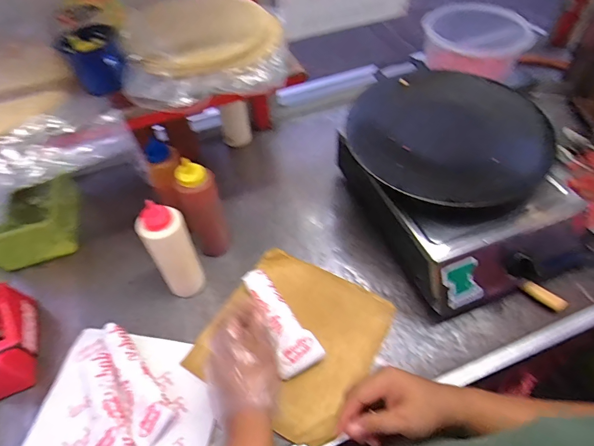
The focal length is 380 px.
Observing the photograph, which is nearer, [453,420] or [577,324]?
[453,420]

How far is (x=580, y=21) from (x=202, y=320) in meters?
1.27

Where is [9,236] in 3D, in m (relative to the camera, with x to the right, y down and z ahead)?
(-0.502, 0.023, 0.671)

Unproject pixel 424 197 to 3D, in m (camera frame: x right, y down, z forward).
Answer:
(0.187, -0.038, 0.564)

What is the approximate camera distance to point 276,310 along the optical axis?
23.87 inches

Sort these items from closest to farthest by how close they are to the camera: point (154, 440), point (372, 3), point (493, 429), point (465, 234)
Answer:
point (493, 429), point (154, 440), point (465, 234), point (372, 3)

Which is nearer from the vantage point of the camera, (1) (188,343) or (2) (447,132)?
(1) (188,343)

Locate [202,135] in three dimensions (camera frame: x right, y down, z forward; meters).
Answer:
(-0.214, -0.200, 0.875)

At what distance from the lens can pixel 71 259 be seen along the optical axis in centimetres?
76.5

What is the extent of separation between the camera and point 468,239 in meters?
0.58

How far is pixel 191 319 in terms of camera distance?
25.09 inches

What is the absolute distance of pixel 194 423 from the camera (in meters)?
0.54

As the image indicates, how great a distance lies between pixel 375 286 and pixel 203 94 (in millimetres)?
412

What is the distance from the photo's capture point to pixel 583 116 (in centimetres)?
84.6

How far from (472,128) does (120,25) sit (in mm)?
594

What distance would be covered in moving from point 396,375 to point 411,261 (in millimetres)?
225

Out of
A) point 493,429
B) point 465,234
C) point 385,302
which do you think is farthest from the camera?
point 385,302

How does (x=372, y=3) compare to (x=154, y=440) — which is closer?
(x=154, y=440)

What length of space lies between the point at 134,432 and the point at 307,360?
0.26 m

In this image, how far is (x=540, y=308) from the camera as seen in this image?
0.62 metres

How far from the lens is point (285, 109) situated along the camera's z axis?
0.94 metres

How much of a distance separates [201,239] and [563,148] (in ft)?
2.36

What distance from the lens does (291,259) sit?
69.1cm
